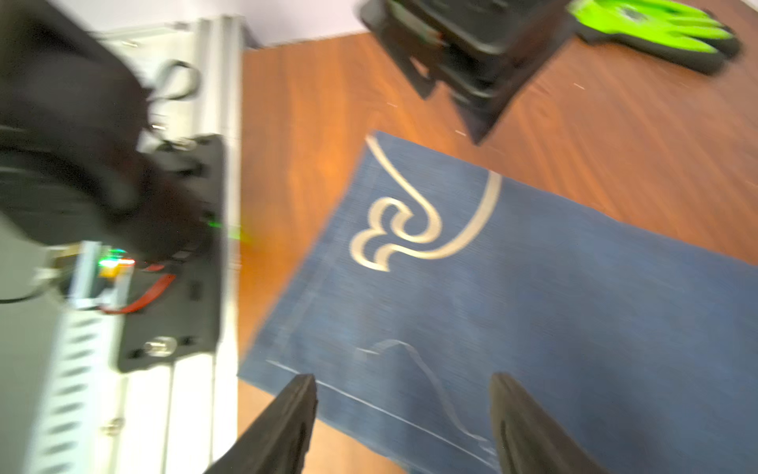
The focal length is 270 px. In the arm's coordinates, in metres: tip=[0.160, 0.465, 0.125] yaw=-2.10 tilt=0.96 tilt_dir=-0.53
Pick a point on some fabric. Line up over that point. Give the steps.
Fabric: at (514, 283)
Spot straight below the gripper: (383, 390)
Offset right in the picture ≈ 0.108 m
Offset up in the picture ≈ 0.073 m
Picture right, in the arm's axes = (cos(yaw), sin(yaw)) = (cos(-2.10), sin(-2.10)) = (-0.505, -0.863)
Picture up, in the arm's axes = (-sin(yaw), cos(yaw)) = (0.863, -0.505)
Move = offset right × picture right + offset up × picture up = 0.108 × (-0.505, -0.863) + 0.073 × (0.863, -0.505) = (0.008, -0.130) m
Target = tip + move = (0.160, 0.465) + (0.008, -0.130) = (0.168, 0.335) m
Length of the move = √(0.008² + (-0.130)²) = 0.130 m
Lined up to begin with (within 0.02 m)? 0.130 ≥ 0.02, so no
